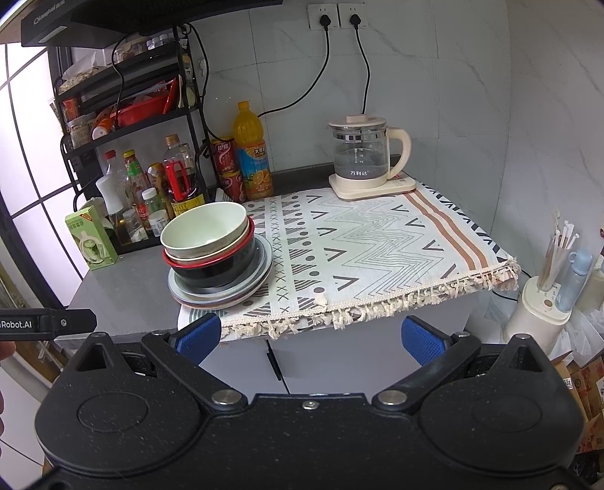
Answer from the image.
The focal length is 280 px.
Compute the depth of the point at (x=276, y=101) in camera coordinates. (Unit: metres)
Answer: 0.696 metres.
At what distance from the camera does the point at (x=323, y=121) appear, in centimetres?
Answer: 75.4 centimetres.
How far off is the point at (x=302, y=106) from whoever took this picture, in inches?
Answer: 28.3 inches.
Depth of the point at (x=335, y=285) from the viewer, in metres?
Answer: 0.454 metres.
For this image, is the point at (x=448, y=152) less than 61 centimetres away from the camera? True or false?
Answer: False.
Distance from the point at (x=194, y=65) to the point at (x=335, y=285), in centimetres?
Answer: 64.7 centimetres.
